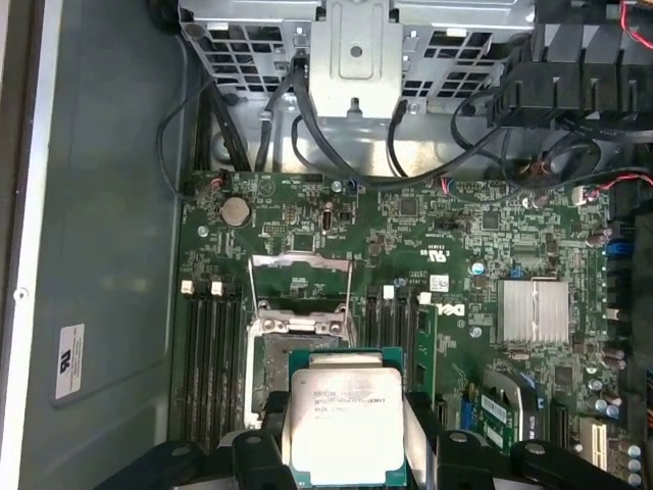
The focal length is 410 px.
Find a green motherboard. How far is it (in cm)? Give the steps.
Pixel: (434, 278)
Opposite edges: (176, 305), (606, 327)
Span in pixels = √((606 − 176)² + (327 − 305)²) = 431 px
Actual span ≈ 30.0 cm
Depth = focal length × actual span / span in pixels = 410 × 30.0 / 431 = 28.5 cm
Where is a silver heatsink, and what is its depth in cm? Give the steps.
Pixel: (534, 306)
Opposite edges: (499, 311), (568, 311)
Span in pixels = 568 − 499 = 69 px
Actual span ≈ 4.6 cm
Depth = focal length × actual span / span in pixels = 410 × 4.6 / 69 = 27.3 cm
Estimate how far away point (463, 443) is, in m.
0.108
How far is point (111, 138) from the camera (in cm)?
19.9
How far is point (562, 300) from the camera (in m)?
0.270
